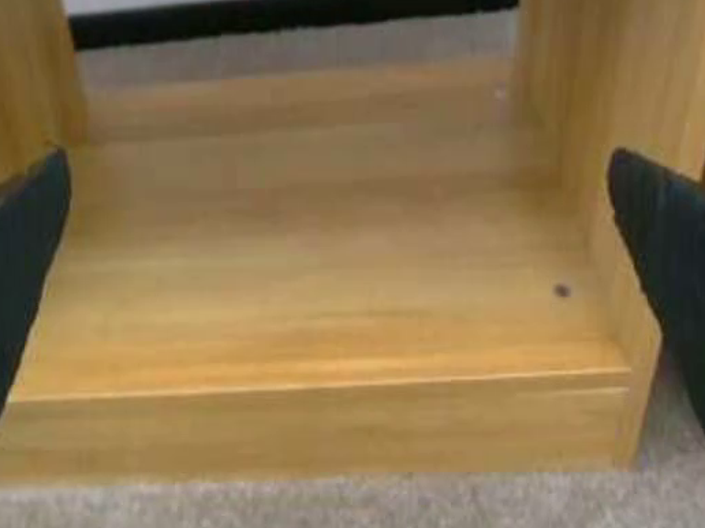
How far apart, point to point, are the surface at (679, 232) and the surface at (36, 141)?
about 30.0 inches
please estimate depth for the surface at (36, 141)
about 29.1 inches
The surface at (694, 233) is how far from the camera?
about 4.3 inches
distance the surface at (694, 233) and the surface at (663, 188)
about 0.4 inches
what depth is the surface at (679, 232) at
about 4.5 inches
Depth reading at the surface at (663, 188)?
about 4.6 inches
